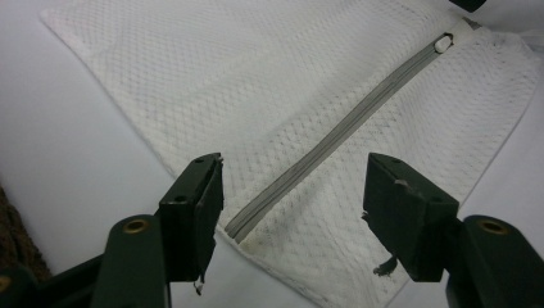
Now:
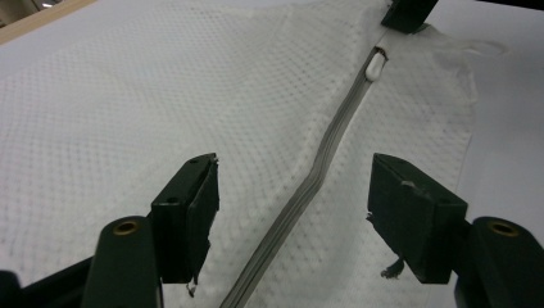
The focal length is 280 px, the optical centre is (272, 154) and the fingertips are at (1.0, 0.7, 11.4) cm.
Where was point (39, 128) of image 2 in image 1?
[146, 23]
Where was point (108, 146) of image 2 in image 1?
[203, 43]
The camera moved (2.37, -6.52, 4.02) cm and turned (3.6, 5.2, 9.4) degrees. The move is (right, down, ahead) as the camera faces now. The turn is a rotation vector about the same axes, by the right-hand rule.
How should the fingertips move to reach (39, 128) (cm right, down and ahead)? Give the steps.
In image 1: (146, 23)
Lens distortion: small
Without the rotation = (146, 23) rotated by (-3.6, -5.2, -9.4) degrees = (99, 63)
Disparity in y = 63 - 128 = -65 px
Pixels from centre = 63 - 154 = -91 px
Depth = (focal length * move down - pixels from centre * move ahead) / disparity = (280 * (-6.52) - (-91) * 4.02) / (-65) = (-1825.6 - (-365.82)) / (-65) = -1459.78 / (-65) = 22.5 cm
Right of the camera ≈ -19.0 cm
Down from the camera ≈ -2.1 cm
Offset = (right, down, depth) - fingertips = (-19.0, -2.1, 22.5) - (1.0, 0.7, 11.4) = (-20.0, -2.8, 11.1) cm
Is that point where the fingertips would close? no
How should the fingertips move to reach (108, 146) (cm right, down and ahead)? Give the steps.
In image 1: (203, 43)
Lens distortion: small
Without the rotation = (203, 43) rotated by (-3.6, -5.2, -9.4) degrees = (161, 75)
Disparity in y = 75 - 146 = -71 px
Pixels from centre = 75 - 154 = -79 px
Depth = (focal length * move down - pixels from centre * move ahead) / disparity = (280 * (-6.52) - (-79) * 4.02) / (-71) = (-1825.6 - (-317.58)) / (-71) = -1508.02 / (-71) = 21.2 cm
Right of the camera = (x - centre x) * depth / focal length = (108 - 272) * 21.2 / 280 = -12.4 cm
Down from the camera = (y - centre y) * depth / focal length = (146 - 154) * 21.2 / 280 = -0.6 cm
Offset = (right, down, depth) - fingertips = (-12.4, -0.6, 21.2) - (1.0, 0.7, 11.4) = (-13.4, -1.3, 9.8) cm
Is that point where the fingertips would close? no
